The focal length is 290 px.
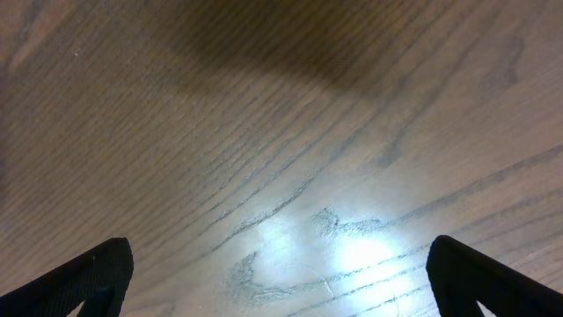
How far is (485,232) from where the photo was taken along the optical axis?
0.566 feet

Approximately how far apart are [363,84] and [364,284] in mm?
129

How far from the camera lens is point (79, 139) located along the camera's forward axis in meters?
0.180

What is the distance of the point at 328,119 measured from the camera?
163mm

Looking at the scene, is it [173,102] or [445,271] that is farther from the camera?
[173,102]

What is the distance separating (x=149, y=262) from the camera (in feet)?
0.651

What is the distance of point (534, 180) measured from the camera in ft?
0.532

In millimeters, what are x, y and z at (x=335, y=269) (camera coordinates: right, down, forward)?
(37, 73, 187)

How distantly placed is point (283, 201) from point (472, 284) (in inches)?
4.51

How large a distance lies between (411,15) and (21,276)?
313mm

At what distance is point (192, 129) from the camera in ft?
0.564

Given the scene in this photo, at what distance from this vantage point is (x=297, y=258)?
188 millimetres

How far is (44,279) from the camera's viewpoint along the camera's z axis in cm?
6.4

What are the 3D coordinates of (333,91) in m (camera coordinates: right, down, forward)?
(0.031, -0.037, 0.159)

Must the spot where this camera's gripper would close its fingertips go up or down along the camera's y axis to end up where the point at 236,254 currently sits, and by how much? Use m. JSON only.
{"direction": "down", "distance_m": 0.030}

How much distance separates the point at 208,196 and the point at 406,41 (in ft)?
0.477

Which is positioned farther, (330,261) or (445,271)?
(330,261)

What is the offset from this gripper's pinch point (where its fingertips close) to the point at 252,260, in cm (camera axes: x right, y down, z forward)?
(-1.8, 3.4, 9.6)

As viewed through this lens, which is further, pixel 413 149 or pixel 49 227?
pixel 49 227

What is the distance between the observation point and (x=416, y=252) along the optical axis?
7.07 inches

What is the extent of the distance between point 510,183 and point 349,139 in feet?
0.318

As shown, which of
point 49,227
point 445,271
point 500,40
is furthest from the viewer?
point 49,227

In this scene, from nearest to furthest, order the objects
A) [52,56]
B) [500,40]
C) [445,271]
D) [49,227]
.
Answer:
[445,271], [500,40], [52,56], [49,227]

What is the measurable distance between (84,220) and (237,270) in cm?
11.1

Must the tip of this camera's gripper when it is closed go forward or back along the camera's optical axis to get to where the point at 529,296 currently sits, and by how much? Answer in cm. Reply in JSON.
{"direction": "back", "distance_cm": 3.4}

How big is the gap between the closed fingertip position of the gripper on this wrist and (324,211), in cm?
8.8

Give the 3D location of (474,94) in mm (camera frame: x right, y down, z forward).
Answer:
(106, -34, 153)
